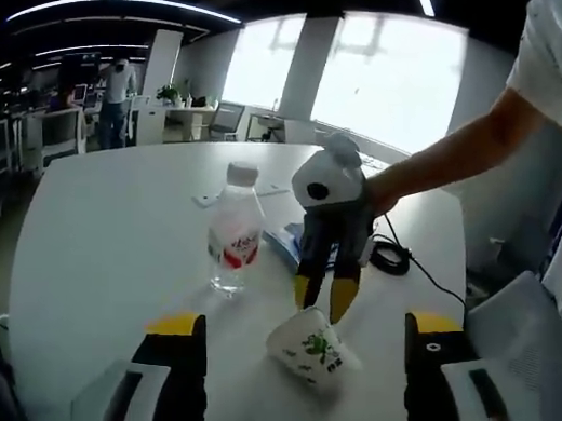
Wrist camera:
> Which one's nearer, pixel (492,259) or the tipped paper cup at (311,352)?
The tipped paper cup at (311,352).
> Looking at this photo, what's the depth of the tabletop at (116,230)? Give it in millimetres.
About 344 millimetres.
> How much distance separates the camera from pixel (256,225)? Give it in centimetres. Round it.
About 25 centimetres.
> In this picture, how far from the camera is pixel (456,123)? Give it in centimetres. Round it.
About 174 centimetres.
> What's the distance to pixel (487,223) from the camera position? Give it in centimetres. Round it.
About 167 centimetres.
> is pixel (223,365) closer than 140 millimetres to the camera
Nope.
